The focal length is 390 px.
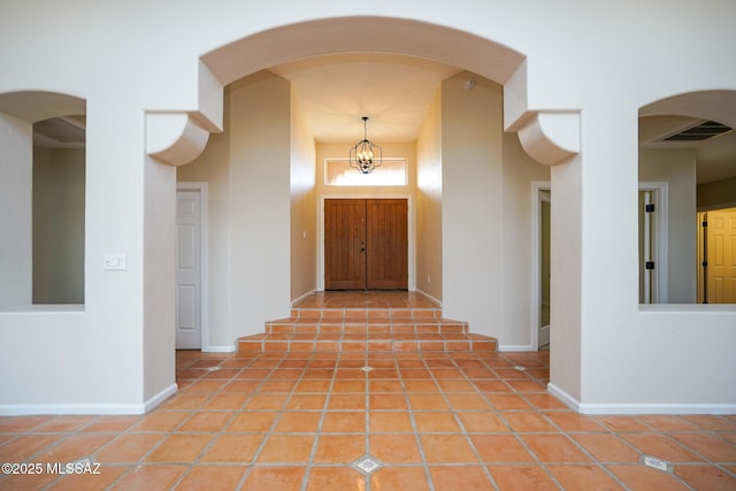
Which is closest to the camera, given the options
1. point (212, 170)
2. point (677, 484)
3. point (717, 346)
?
point (677, 484)

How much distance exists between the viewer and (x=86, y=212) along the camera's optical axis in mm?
2904

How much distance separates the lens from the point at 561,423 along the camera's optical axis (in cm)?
270

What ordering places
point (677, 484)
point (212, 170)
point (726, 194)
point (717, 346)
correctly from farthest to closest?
point (726, 194), point (212, 170), point (717, 346), point (677, 484)

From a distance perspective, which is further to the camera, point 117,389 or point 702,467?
point 117,389

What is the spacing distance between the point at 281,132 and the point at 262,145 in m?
0.30

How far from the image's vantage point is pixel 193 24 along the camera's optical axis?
2.90 meters

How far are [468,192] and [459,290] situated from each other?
1.26 m

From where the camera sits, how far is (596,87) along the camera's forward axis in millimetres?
2895

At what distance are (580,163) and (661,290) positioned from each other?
363 cm

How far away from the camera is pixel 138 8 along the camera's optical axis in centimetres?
293

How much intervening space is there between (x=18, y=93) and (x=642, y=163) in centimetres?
678

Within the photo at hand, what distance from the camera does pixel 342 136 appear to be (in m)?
7.37

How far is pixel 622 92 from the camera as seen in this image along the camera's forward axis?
2.90 meters

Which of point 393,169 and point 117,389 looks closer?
point 117,389

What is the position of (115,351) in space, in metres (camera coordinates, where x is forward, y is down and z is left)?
(2.87, 0.78, 1.86)

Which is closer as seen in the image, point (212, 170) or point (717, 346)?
point (717, 346)

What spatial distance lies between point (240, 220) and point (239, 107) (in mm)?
1425

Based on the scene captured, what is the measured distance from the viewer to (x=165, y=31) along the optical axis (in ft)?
9.55

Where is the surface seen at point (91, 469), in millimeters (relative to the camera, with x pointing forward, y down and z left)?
(2160, 1244, 1535)

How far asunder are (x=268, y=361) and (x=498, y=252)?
9.94 ft

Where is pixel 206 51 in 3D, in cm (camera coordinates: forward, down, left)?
(288, -144, 120)

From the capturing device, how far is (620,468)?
2.16 metres
